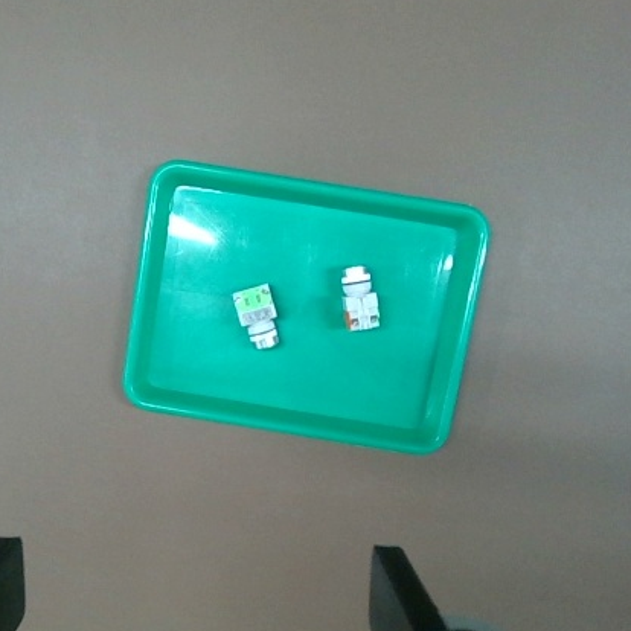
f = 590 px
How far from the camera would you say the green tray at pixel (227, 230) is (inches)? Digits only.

23.9

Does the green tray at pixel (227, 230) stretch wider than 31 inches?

no

